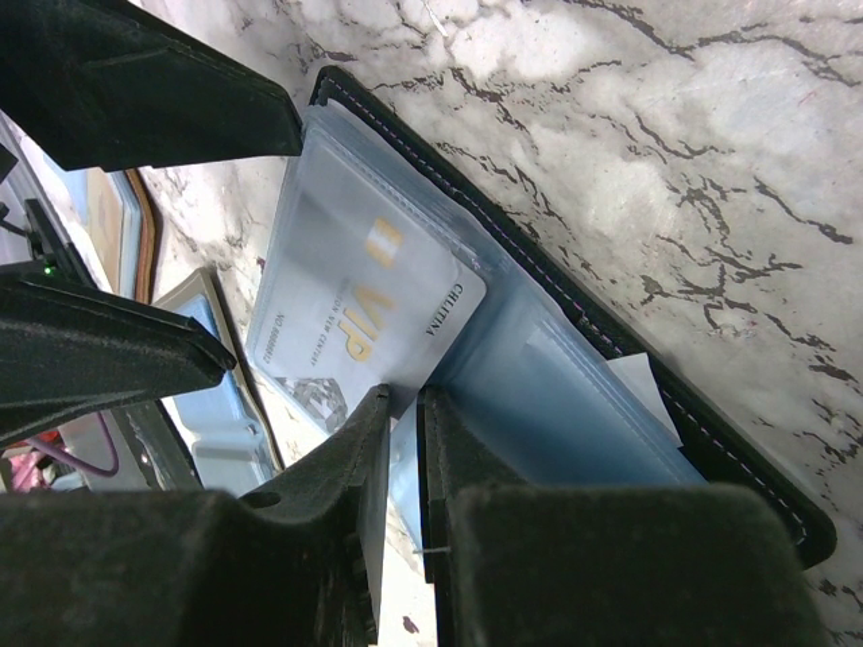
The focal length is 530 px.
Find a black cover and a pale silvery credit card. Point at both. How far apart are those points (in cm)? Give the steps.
Black cover: pixel (720, 452), depth ≈ 9.7 cm
Pale silvery credit card: pixel (370, 302), depth ≈ 13.7 cm
Offset across the image ≈ 7.6 cm
Depth offset = 13.7 - 9.7 = 4.0 cm
Straight-line distance = √(offset across the image² + depth offset²) = √(7.6² + 4.0²) = 8.6 cm
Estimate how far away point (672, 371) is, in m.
0.102
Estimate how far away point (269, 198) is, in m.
0.194
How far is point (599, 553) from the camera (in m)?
0.031
